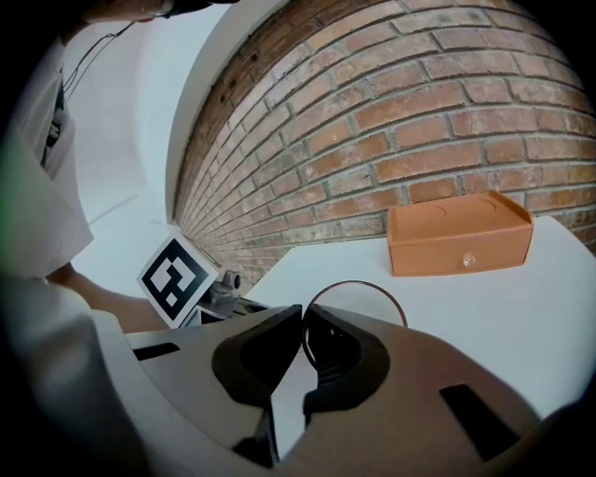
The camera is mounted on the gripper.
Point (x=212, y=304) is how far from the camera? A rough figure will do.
0.10 meters, roughly.
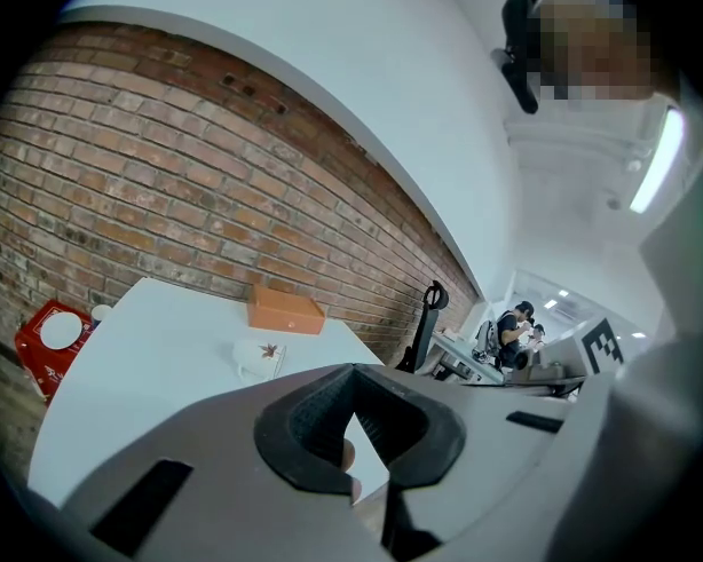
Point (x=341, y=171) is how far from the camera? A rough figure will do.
0.57 meters, roughly.
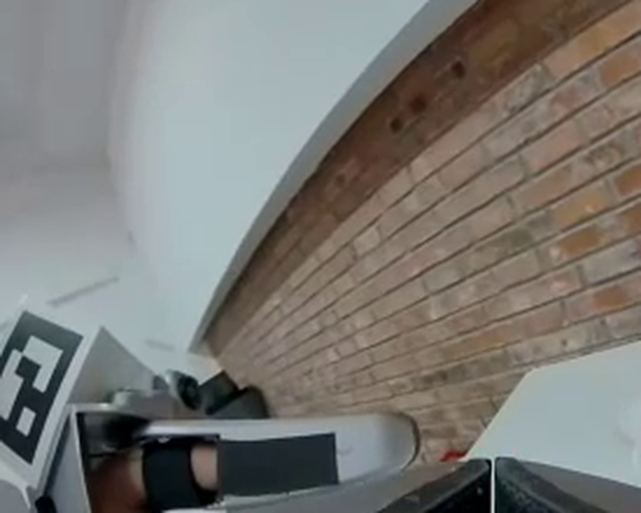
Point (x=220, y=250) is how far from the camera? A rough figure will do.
1.43 meters, roughly.
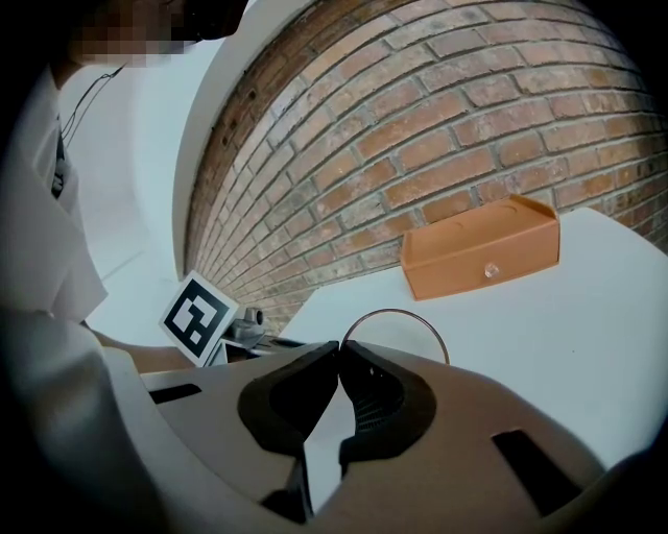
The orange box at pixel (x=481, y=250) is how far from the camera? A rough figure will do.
0.16 meters, roughly.
